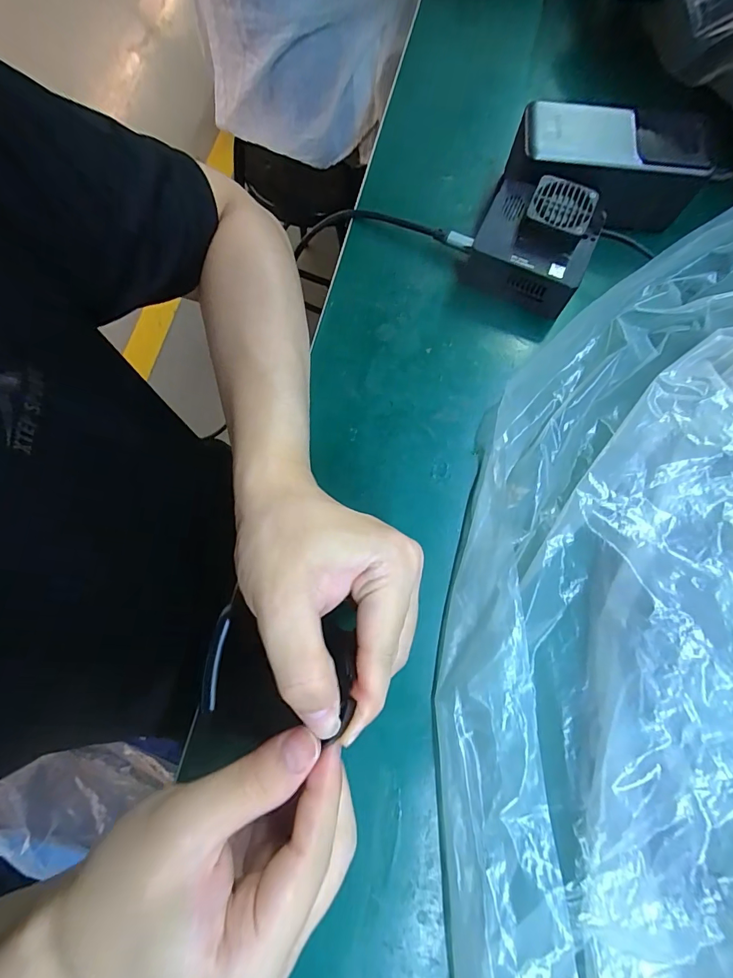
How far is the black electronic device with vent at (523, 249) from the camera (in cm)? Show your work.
Edges: (566, 180), (508, 301)
Actual span ≈ 9.6 cm
Span in pixels = √((566 − 508)² + (301 − 180)²) = 134 px
Focal length ≈ 420 px
Depth = focal length × actual span ÷ span in pixels = 420 × 9.6 ÷ 134 = 30.1 cm
